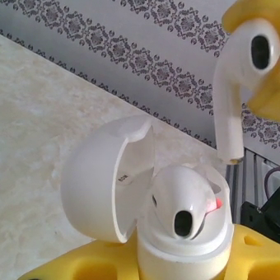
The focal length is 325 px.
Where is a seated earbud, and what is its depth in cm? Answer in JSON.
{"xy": [184, 211], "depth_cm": 6.4}
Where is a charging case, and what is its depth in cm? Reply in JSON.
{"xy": [176, 269], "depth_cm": 6.5}
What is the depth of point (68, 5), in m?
0.748
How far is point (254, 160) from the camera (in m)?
0.798
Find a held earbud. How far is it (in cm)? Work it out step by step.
Pixel: (238, 84)
Edges: (216, 143), (263, 19)
Size in pixels = sqrt((263 - 216)^2 + (143 - 19)^2) = 133 px
Real size ≈ 2.9 cm
Depth = focal length * real size / size in pixels = 325 * 2.9 / 133 = 7.1 cm
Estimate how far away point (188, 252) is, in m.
0.065
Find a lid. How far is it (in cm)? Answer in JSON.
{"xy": [98, 174], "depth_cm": 6.7}
